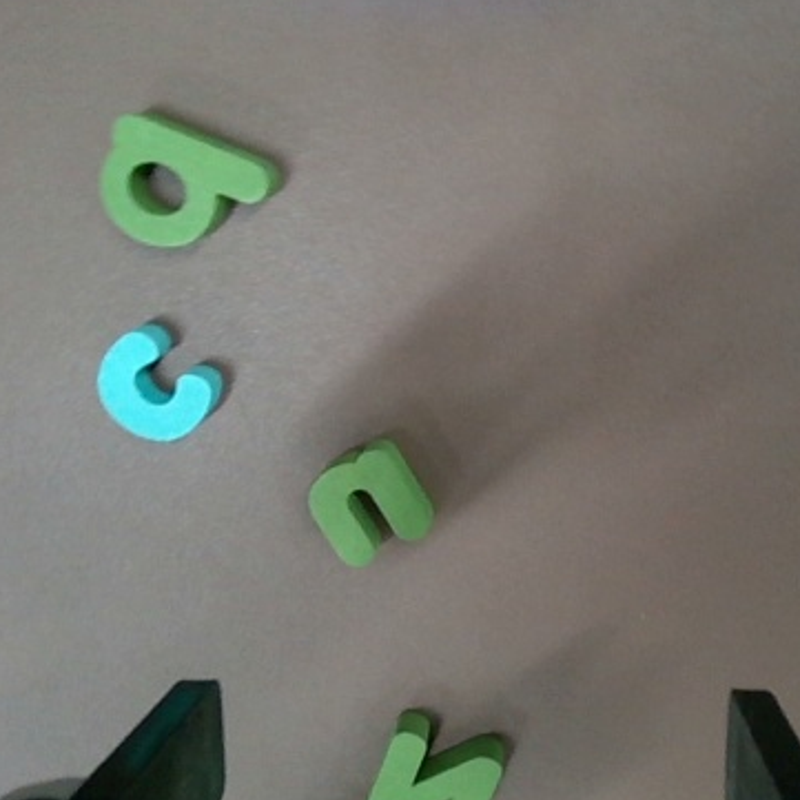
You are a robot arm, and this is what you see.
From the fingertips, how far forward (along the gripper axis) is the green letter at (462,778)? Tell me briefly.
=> 5.2 centimetres forward.
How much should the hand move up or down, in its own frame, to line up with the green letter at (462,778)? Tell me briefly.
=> Target offset 3.8 centimetres down.
